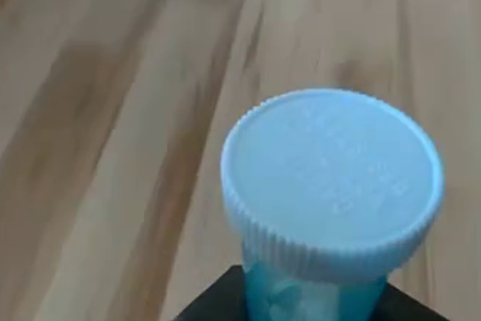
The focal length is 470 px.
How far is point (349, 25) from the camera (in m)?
0.263
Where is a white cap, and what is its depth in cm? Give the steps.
Pixel: (333, 170)
Edges: (223, 185), (442, 185)
Apparent size = 442 - 223 = 219 px
True size ~ 2.8 cm
Depth = focal length * true size / apparent size = 470 * 2.8 / 219 = 6.0 cm
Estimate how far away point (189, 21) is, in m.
0.260
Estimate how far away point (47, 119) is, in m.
0.217
